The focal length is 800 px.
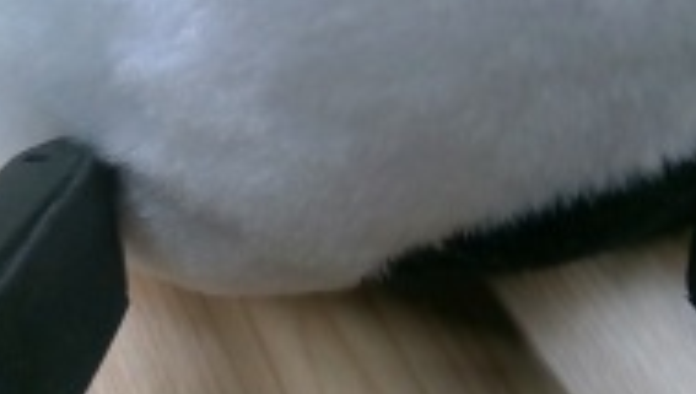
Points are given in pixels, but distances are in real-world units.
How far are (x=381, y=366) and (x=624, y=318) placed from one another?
0.040m

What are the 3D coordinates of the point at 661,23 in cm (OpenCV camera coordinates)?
(2.7, -1.5, 6.8)

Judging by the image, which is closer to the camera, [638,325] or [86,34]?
[86,34]

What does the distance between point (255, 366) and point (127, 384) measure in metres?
0.020

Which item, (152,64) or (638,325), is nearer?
(152,64)

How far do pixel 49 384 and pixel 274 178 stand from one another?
3.0 cm

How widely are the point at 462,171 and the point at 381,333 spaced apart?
0.191 feet

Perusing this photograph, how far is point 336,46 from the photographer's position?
7.9cm

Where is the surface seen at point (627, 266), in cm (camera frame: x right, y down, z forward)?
(4.7, 1.1, 13.6)

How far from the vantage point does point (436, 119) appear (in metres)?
0.084

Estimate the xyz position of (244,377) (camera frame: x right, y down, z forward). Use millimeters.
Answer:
(-16, 28, 127)

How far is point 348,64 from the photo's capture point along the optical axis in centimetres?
8.0

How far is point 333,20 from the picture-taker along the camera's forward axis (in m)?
0.076

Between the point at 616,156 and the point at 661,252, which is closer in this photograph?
the point at 616,156

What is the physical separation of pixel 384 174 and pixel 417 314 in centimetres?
5.5

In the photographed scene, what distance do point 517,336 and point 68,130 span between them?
0.078 meters

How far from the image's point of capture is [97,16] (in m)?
0.085

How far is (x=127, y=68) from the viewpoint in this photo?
82 mm

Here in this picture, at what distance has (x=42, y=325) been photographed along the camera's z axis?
7.2 cm

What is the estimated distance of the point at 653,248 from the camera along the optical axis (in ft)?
0.449

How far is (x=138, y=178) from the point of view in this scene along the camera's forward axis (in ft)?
0.283
